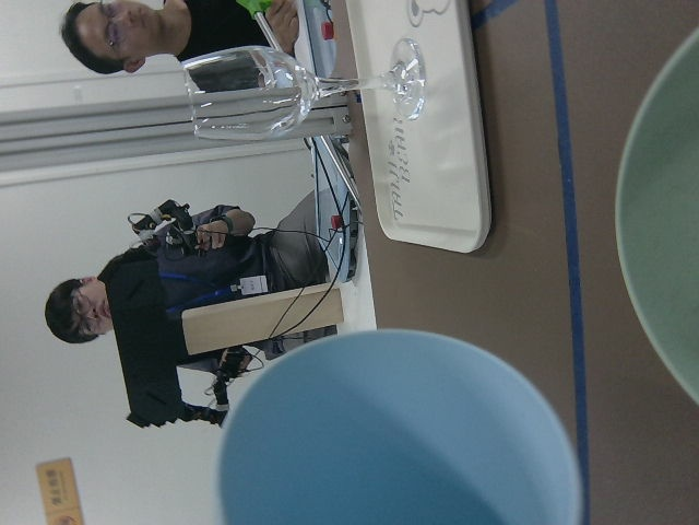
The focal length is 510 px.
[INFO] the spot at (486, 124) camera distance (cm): 36.7
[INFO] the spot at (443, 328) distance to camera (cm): 49.8
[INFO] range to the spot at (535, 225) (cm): 33.4
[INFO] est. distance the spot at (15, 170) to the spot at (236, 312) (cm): 72.6
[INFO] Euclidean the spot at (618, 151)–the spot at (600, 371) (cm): 12.9
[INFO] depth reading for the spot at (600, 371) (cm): 30.1
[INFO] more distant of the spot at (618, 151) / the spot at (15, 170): spot at (15, 170)
